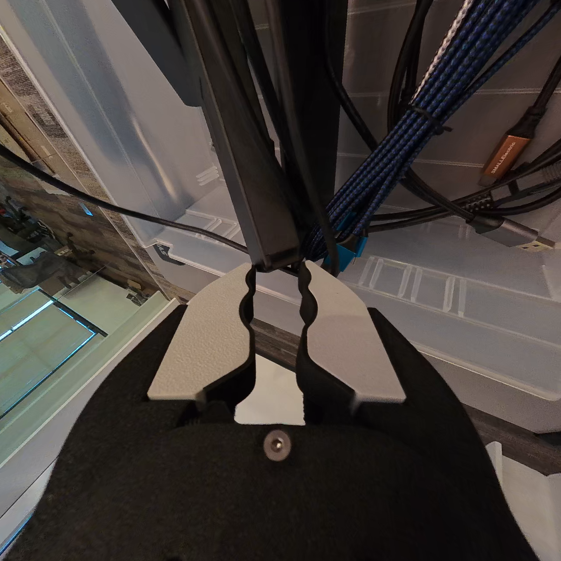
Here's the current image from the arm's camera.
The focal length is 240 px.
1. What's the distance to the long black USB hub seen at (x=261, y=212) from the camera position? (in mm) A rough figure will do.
113 mm
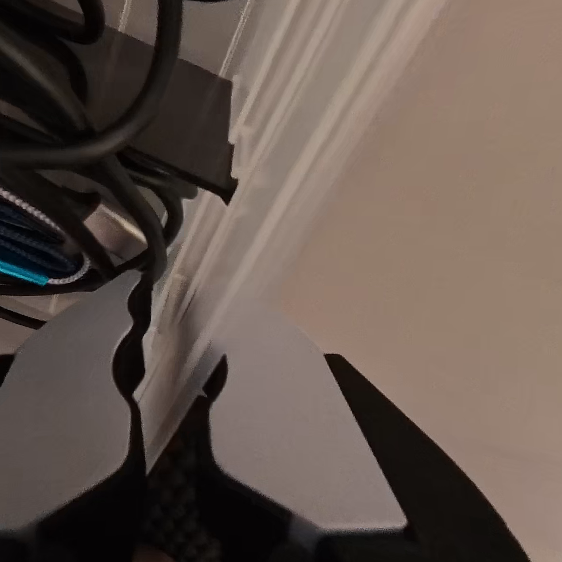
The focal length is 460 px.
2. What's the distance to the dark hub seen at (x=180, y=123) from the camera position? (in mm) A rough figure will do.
103 mm
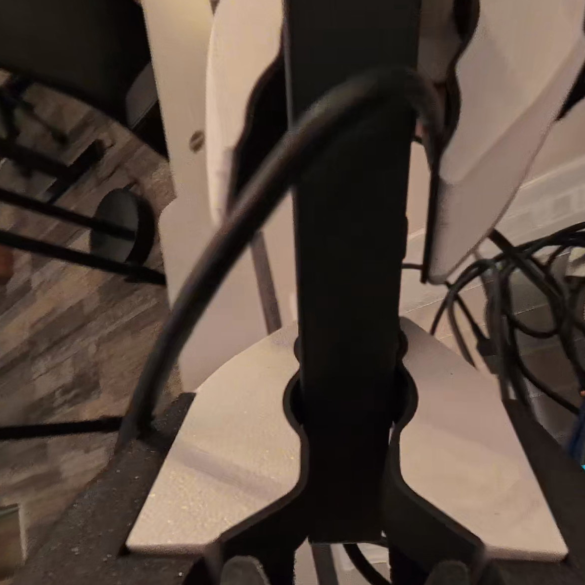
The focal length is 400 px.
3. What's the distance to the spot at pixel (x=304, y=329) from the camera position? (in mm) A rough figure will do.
84 mm
